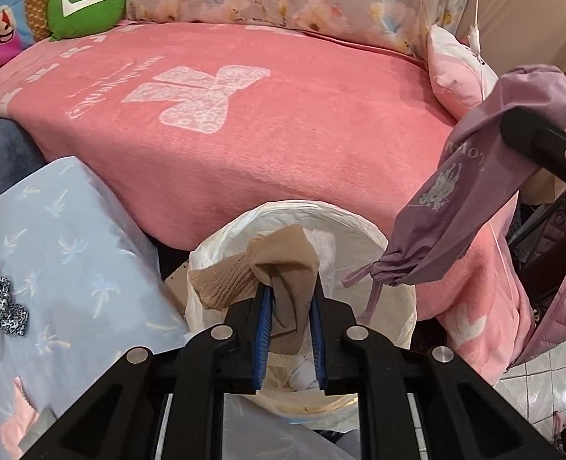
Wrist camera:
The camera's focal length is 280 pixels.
- Looking at this photo, what's the depth of the pink blanket at (x=239, y=129)? Answer in cm. Use a full sentence.
- The z-distance from the camera to the pink blanket at (x=239, y=129) is 38.8 cm.
- Which is closest to the camera between the purple drawstring pouch at (x=457, y=201) and the point at (x=386, y=35)? Use a full sentence.
- The nearer to the camera, of the purple drawstring pouch at (x=457, y=201) and the point at (x=386, y=35), is the purple drawstring pouch at (x=457, y=201).
- The tan stocking at (x=280, y=263) is how far from the camera? Answer in cm. Use a full sentence.
- From where the picture was taken, the tan stocking at (x=280, y=263) is about 10.2 cm away.
- the depth at the point at (x=121, y=66)? Answer in cm. Use a full sentence.
- Measured from the camera, the point at (x=121, y=66) is 49.8 cm away.
- Which has the larger depth value, the point at (x=277, y=5) or the white bag-lined bin at (x=362, y=233)? Use a full sentence.
- Between the point at (x=277, y=5) and the white bag-lined bin at (x=362, y=233), the one lying at greater depth is the point at (x=277, y=5).
- What distance separates the point at (x=172, y=363) from the camera? Answer in cm. Use a full sentence.
- In camera coordinates, the point at (x=172, y=363) has a depth of 7.1 cm.
- Is the point at (x=313, y=411) farther from the camera than the point at (x=330, y=10), or is it the other way around? Use a full sentence.
- Of the point at (x=313, y=411) and the point at (x=330, y=10), the one sitting further away is the point at (x=330, y=10).
